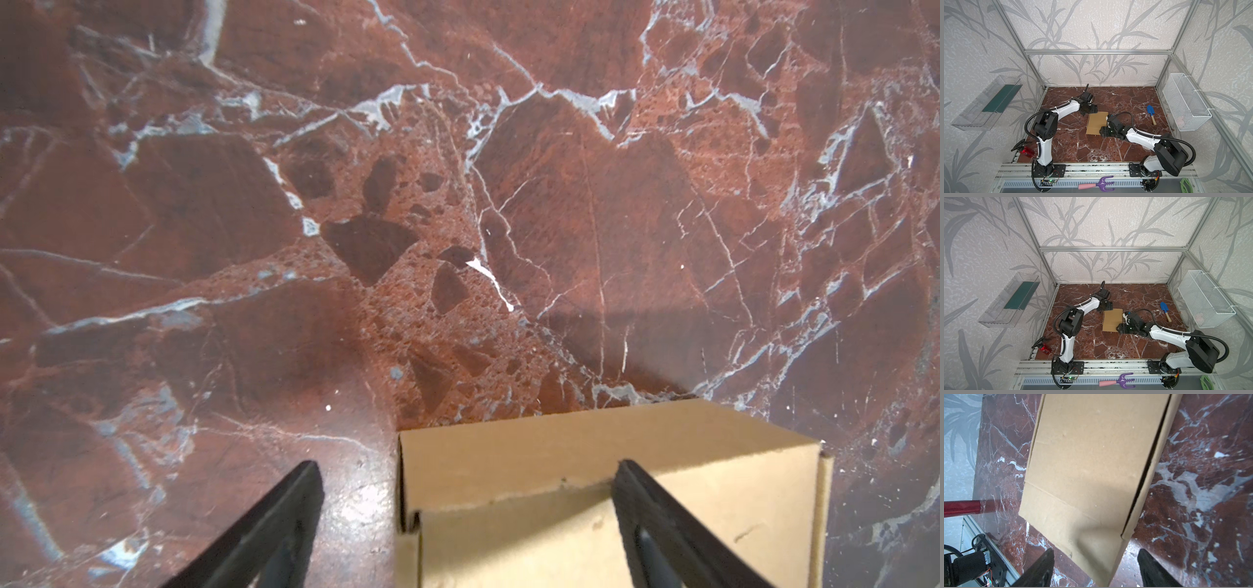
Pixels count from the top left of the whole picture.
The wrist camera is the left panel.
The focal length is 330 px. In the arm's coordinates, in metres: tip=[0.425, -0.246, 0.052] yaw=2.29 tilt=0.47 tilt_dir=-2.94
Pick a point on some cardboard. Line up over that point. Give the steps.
Cardboard: pixel (586, 484)
Spot straight below the gripper: (466, 483)
Offset right in the picture ≈ 0.034 m
Offset up in the picture ≈ -0.002 m
Picture right, in the arm's axes = (cos(yaw), sin(yaw)) = (cos(2.29), sin(2.29)) = (-0.659, 0.752)
Picture up, in the arm's axes = (-sin(yaw), cos(yaw)) = (-0.752, -0.659)
Move = offset right × picture right + offset up × picture up = 0.034 × (-0.659, 0.752) + (-0.002) × (-0.752, -0.659) = (-0.021, 0.027) m
New position = tip + move = (0.425, -0.246) + (-0.021, 0.027) = (0.404, -0.219) m
Distance to move = √((-0.021)² + 0.027²) = 0.034 m
Already lined up (within 0.02 m)? 0.034 ≥ 0.02, so no
